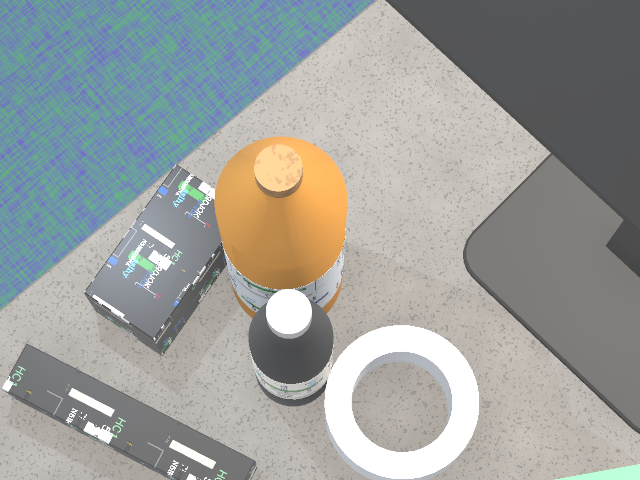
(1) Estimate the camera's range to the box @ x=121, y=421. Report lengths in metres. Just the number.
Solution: 1.29
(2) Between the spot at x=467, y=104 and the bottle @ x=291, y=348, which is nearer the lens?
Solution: bottle @ x=291, y=348
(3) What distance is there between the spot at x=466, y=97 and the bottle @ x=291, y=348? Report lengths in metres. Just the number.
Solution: 0.33
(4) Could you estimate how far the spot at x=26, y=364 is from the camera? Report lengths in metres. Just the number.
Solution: 1.30
